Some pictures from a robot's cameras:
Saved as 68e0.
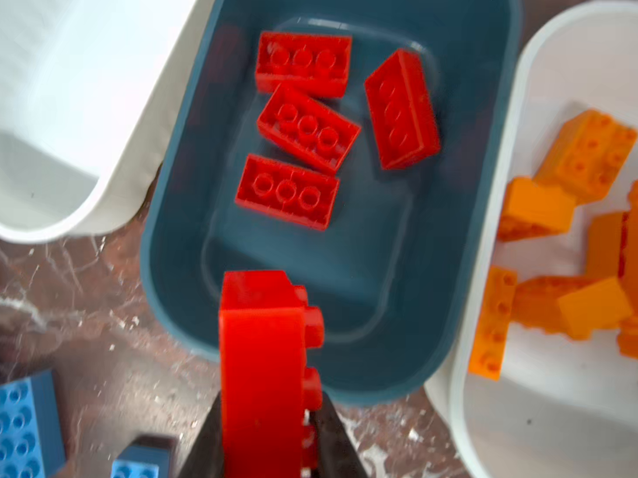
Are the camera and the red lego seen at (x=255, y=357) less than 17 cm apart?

Yes

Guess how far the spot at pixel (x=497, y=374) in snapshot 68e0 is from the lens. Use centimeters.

The distance between the lens and the spot at pixel (x=497, y=374) in snapshot 68e0 is 19.8 cm.

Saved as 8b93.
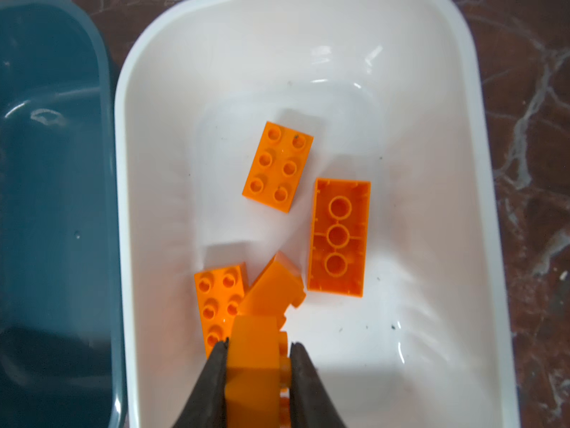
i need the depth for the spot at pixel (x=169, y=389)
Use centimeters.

In this image, the depth of the spot at pixel (x=169, y=389) is roughly 12.4 cm.

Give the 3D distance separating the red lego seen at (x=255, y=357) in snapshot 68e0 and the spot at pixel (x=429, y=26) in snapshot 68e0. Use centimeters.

Between the red lego seen at (x=255, y=357) in snapshot 68e0 and the spot at pixel (x=429, y=26) in snapshot 68e0, the distance is 23.7 cm.

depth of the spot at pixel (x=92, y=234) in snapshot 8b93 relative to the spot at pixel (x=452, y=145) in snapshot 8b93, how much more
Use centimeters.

The front-to-back separation from the spot at pixel (x=452, y=145) in snapshot 8b93 back to the spot at pixel (x=92, y=234) in snapshot 8b93 is 5.3 cm.

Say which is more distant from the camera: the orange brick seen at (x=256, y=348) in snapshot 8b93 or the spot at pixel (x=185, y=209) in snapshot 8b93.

Between the orange brick seen at (x=256, y=348) in snapshot 8b93 and the spot at pixel (x=185, y=209) in snapshot 8b93, the greater distance from the camera belongs to the spot at pixel (x=185, y=209) in snapshot 8b93.

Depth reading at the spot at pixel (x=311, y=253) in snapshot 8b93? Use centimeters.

The distance between the camera and the spot at pixel (x=311, y=253) in snapshot 8b93 comes out to 14.7 cm.

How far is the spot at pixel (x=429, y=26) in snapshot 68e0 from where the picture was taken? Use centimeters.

In camera coordinates, the spot at pixel (x=429, y=26) in snapshot 68e0 has a depth of 21.7 cm.

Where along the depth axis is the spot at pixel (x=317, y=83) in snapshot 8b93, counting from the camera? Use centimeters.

The range from the camera to the spot at pixel (x=317, y=83) in snapshot 8b93 is 16.9 cm.

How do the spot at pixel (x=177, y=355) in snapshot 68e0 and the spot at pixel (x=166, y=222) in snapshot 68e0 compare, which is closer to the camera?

Of the spot at pixel (x=177, y=355) in snapshot 68e0 and the spot at pixel (x=166, y=222) in snapshot 68e0, the one in front from the camera's view is the spot at pixel (x=166, y=222) in snapshot 68e0.

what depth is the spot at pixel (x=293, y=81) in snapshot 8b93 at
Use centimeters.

From where the picture was taken, the spot at pixel (x=293, y=81) in snapshot 8b93 is about 16.9 cm away.

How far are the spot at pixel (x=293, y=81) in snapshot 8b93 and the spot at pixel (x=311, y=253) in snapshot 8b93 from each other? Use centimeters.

In the real scene, the spot at pixel (x=293, y=81) in snapshot 8b93 and the spot at pixel (x=311, y=253) in snapshot 8b93 are separated by 11.0 cm, point to point.

